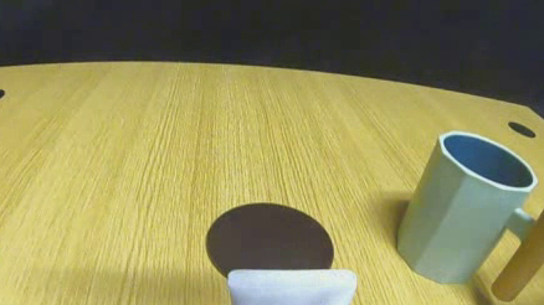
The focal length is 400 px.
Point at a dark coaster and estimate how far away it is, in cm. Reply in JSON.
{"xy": [268, 239], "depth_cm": 31.4}
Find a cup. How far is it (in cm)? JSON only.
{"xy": [463, 206], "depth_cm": 26.0}
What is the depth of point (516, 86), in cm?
67.1
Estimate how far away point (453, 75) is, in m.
0.638
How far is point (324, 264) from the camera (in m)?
0.304
